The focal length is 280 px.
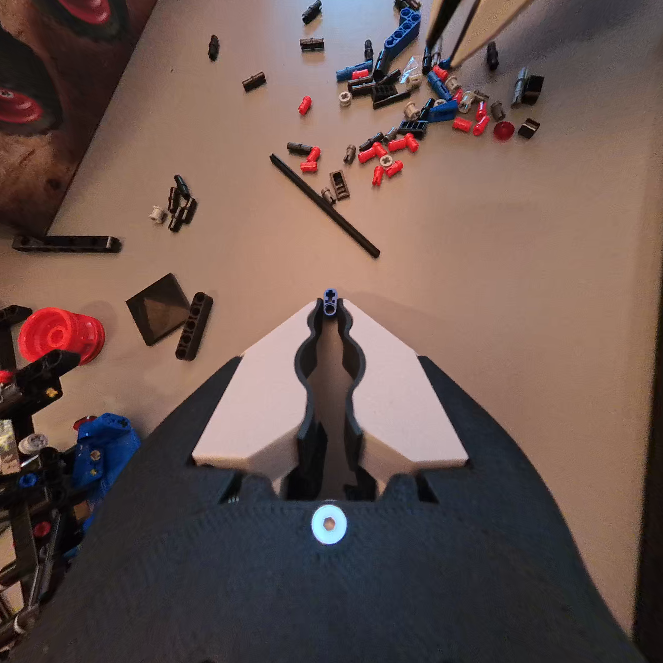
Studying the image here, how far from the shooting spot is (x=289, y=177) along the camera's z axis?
0.173m

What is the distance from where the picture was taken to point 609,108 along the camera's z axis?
16.0 cm

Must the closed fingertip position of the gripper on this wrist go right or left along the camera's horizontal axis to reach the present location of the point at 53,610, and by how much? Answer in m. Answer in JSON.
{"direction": "left", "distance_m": 0.043}

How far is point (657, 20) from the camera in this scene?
16.7 cm

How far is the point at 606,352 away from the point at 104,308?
0.277m

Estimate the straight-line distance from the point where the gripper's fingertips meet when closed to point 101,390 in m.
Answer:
0.142

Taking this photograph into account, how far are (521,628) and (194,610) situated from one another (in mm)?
46

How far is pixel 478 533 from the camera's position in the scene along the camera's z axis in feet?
0.157

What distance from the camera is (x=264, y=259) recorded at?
166 mm

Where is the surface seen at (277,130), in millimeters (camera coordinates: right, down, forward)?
(-36, -132, 182)

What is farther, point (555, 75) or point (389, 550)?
point (555, 75)

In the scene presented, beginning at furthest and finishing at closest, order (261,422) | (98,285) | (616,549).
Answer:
(98,285) > (616,549) > (261,422)

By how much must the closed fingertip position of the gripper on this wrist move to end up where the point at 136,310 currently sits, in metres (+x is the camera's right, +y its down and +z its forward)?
(-0.116, 0.003, 0.013)

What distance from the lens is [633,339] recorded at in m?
0.136

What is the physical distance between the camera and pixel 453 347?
0.476 feet

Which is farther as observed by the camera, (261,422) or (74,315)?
(74,315)

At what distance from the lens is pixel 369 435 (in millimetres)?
69

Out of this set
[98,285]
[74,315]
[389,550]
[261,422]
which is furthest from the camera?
[98,285]

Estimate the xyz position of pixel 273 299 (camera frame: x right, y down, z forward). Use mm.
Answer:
(-33, -18, 161)

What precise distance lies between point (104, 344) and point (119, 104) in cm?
17.6

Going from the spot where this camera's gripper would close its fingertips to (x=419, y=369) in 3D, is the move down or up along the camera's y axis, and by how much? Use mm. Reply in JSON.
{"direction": "down", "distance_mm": 28}

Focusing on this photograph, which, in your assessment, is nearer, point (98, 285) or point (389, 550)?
point (389, 550)

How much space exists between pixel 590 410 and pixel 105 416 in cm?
23.2

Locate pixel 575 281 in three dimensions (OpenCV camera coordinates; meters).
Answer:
(0.127, -0.026, 0.144)

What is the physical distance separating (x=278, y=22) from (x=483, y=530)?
30.5 cm

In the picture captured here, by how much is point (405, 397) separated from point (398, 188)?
0.136 m

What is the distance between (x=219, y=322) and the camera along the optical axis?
0.161 meters
